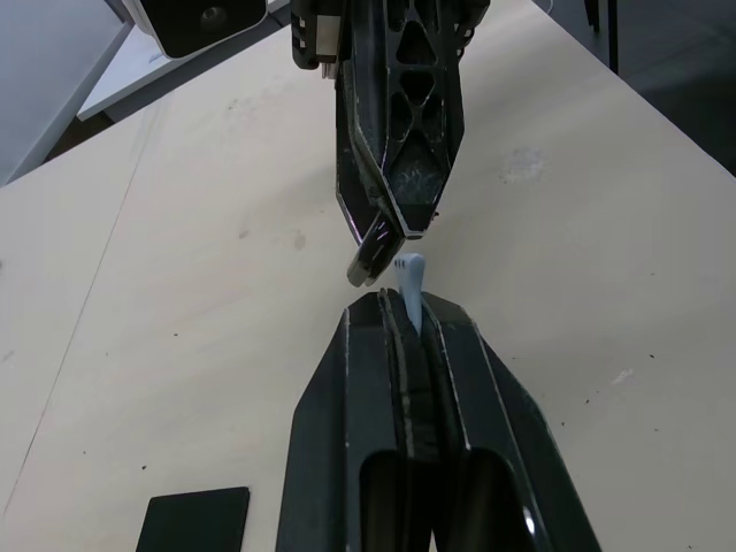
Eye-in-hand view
How far would I have to move to get from point <254, 480> to the strap at <413, 282> in a straight line? In cm, please. 15.3
How far away does point <46, 416> sit from the point where this was shot? In cm, please. 30.2
the depth at the strap at <413, 282>? In cm, please. 8.8
